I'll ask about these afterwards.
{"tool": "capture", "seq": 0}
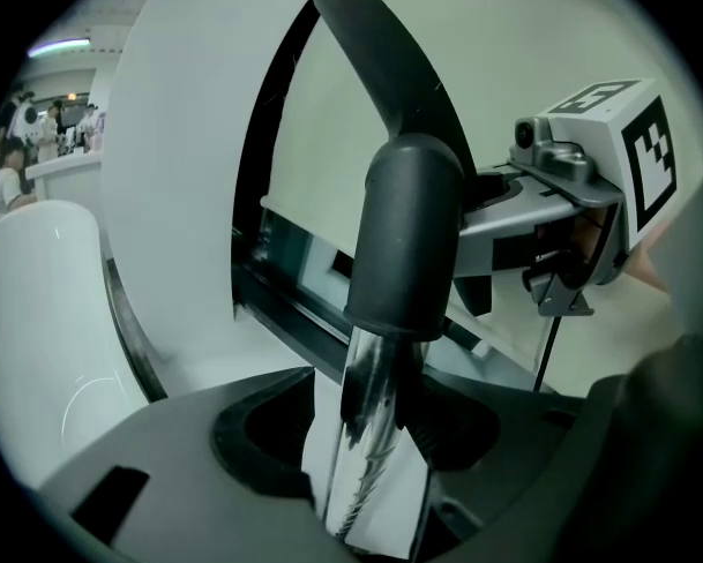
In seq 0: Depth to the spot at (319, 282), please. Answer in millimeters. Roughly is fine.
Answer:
601 mm.
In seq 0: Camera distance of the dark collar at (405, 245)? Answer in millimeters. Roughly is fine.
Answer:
62 mm.
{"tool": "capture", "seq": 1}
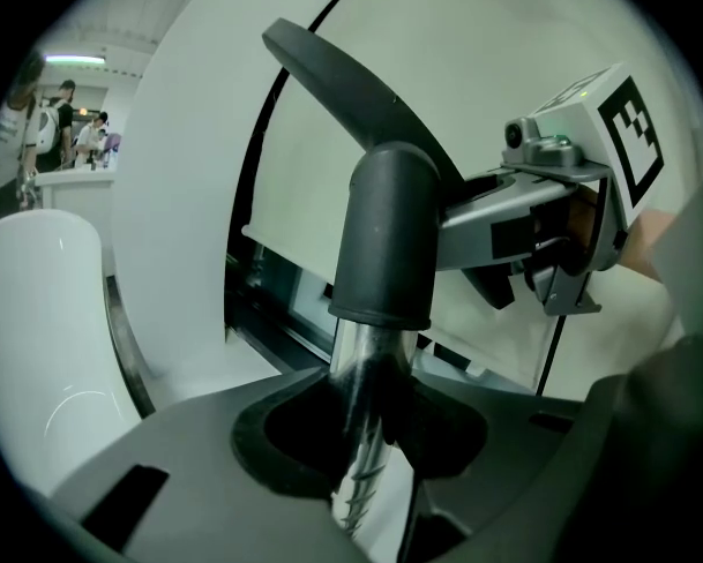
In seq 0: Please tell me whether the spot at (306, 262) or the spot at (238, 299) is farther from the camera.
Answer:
The spot at (306, 262).
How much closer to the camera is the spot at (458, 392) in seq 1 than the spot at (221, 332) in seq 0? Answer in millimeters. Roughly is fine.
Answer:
306 mm.
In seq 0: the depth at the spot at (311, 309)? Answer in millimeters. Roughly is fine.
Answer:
517 mm.
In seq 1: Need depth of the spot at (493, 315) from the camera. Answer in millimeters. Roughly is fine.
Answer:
154 mm.
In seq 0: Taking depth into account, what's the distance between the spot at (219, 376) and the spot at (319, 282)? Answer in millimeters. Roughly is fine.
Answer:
405 mm.
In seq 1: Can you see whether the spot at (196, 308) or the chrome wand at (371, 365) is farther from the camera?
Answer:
The spot at (196, 308).
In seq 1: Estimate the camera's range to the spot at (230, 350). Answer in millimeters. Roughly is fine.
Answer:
404 mm.
